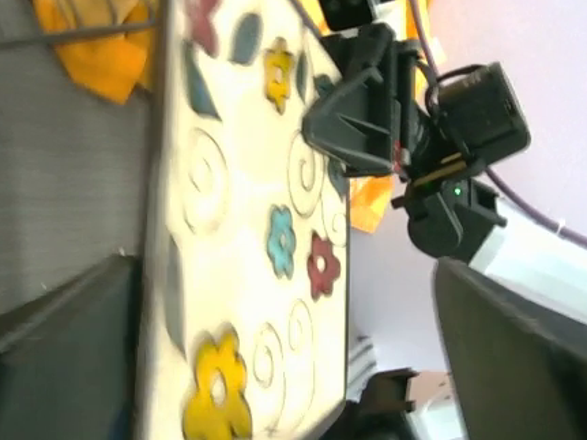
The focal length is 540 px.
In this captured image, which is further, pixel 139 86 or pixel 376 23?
pixel 139 86

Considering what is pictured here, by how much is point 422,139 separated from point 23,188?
0.960 feet

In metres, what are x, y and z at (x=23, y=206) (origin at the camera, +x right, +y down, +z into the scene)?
(-0.181, -0.009, 0.358)

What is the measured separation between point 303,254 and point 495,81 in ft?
0.735

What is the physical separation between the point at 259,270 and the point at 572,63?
0.768 meters

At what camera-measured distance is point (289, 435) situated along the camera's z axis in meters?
0.248

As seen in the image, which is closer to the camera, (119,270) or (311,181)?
(119,270)

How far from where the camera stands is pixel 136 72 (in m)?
0.434

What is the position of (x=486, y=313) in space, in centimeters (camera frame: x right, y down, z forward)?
(3.9, 1.9, 10.9)

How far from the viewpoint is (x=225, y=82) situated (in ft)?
0.662

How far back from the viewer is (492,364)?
106mm

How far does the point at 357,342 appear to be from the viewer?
2.977 feet

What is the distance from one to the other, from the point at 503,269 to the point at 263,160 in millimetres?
287

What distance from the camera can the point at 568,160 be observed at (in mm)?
803

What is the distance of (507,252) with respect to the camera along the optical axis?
436 millimetres

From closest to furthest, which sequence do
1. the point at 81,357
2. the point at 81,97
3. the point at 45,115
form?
the point at 81,357 < the point at 45,115 < the point at 81,97

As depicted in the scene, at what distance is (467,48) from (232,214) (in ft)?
2.573

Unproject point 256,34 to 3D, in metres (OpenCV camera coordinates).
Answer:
(-0.016, -0.080, 0.227)

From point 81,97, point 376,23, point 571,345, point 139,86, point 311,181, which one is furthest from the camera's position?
point 139,86

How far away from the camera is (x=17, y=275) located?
346 mm

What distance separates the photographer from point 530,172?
828mm

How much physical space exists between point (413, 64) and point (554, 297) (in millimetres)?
232

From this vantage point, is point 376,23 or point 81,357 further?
point 376,23
